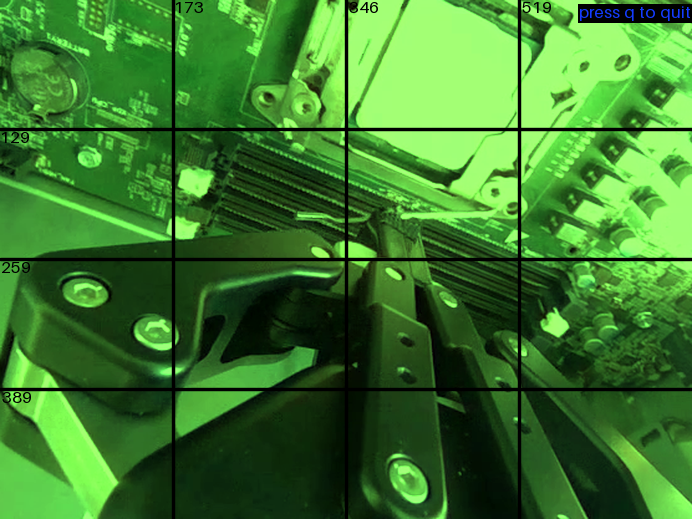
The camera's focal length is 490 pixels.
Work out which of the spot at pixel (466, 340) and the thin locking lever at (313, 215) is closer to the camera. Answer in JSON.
{"result": "spot at pixel (466, 340)"}
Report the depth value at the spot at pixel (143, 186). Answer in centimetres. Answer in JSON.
{"result_cm": 18.9}
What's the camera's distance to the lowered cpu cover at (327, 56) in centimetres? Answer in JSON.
{"result_cm": 15.0}
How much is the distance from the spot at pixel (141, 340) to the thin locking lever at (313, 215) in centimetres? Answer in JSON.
{"result_cm": 12.1}
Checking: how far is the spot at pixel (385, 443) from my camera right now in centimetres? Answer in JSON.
{"result_cm": 6.6}
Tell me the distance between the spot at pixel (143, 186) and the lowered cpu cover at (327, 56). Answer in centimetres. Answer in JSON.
{"result_cm": 8.8}
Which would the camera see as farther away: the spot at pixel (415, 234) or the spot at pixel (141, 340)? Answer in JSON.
{"result": "spot at pixel (415, 234)"}
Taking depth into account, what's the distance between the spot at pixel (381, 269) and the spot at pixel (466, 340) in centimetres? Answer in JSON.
{"result_cm": 2.6}
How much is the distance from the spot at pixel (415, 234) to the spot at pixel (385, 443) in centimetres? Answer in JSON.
{"result_cm": 9.6}
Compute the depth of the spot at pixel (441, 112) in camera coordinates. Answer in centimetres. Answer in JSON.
{"result_cm": 15.6}
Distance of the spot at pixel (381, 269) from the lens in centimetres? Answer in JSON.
{"result_cm": 12.0}
